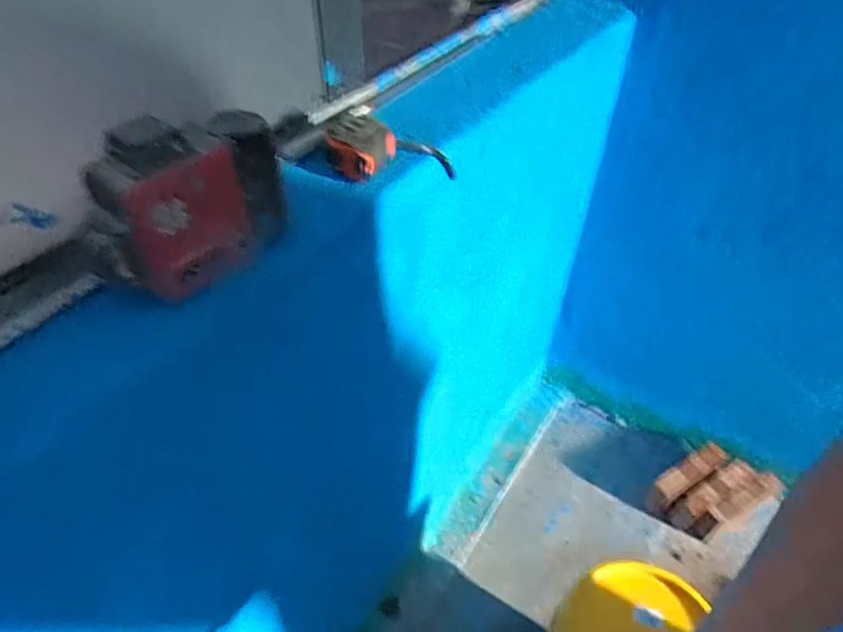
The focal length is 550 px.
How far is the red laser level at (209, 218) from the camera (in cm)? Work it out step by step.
Opposite edges: (86, 188), (284, 189)
True size ≈ 14.7 cm
Size in the image = √((284 − 86)² + (189 − 188)²) = 198 px
Distance from the camera = focal length × true size / size in the image = 550 × 14.7 / 198 = 40.8 cm
